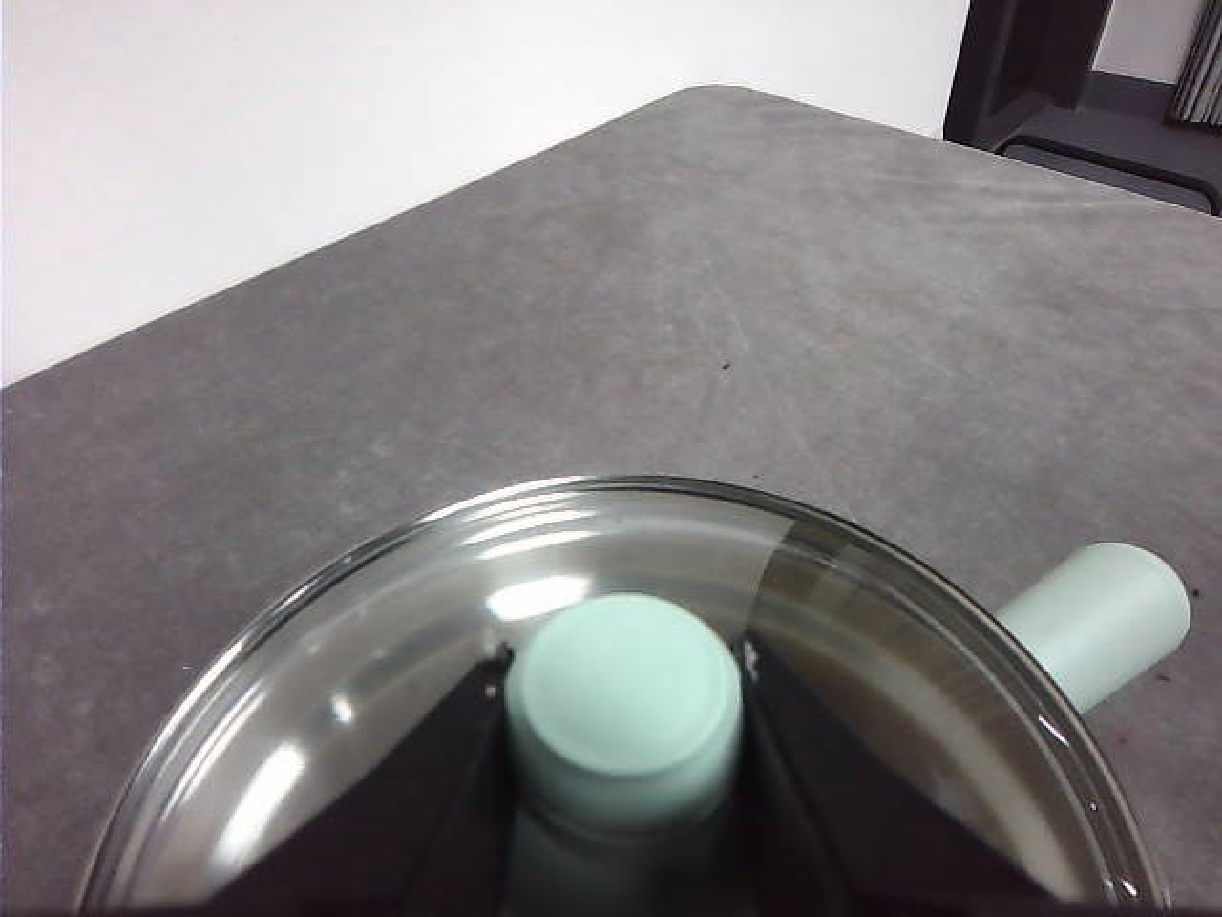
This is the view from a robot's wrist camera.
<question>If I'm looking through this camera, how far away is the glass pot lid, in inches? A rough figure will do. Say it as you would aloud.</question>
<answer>six inches</answer>
